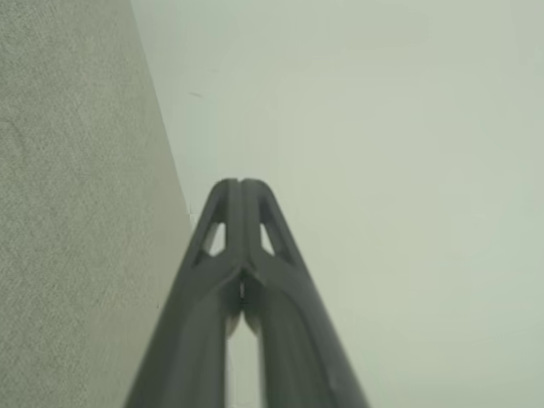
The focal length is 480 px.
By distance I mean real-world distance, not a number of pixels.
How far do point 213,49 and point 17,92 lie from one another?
1.381ft

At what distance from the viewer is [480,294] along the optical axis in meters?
0.900

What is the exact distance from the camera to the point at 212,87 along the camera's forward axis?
62.6cm

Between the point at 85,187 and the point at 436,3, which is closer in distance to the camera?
the point at 85,187

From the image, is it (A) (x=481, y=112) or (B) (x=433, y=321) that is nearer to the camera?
(A) (x=481, y=112)

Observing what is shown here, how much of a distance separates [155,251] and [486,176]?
1.773ft

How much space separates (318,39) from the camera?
58.8 centimetres

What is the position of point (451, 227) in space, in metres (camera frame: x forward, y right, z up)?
(0.797, 0.280, -0.035)

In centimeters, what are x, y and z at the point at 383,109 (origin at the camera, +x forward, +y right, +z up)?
(65.5, 14.8, 12.9)

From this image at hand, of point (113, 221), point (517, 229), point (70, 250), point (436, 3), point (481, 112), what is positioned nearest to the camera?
point (70, 250)

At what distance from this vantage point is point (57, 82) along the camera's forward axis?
0.234 metres

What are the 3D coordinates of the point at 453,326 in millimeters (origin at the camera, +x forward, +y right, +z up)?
(959, 334, -226)

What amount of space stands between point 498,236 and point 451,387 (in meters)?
0.435

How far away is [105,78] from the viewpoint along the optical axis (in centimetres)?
30.2

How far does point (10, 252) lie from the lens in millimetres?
197

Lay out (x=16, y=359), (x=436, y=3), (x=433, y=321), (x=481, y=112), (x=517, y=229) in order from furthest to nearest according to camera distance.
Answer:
(x=433, y=321)
(x=517, y=229)
(x=481, y=112)
(x=436, y=3)
(x=16, y=359)

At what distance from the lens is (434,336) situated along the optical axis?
0.979 m

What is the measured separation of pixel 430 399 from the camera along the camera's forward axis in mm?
1122

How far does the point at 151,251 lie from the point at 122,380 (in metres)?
0.099

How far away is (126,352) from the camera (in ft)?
1.071

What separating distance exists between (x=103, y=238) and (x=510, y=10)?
545 mm

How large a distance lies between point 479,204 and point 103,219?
2.086 ft

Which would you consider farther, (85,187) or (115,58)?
(115,58)
